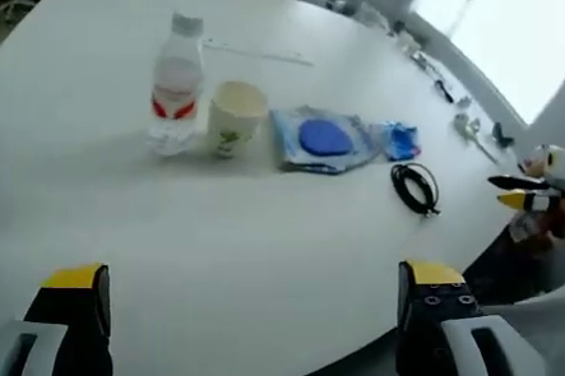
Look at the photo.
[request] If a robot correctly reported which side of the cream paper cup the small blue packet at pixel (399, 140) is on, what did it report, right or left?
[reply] Right.
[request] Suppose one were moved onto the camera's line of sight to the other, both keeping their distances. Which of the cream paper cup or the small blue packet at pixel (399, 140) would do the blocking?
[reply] The cream paper cup.
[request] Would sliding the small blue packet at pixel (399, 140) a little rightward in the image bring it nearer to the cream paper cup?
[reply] No.
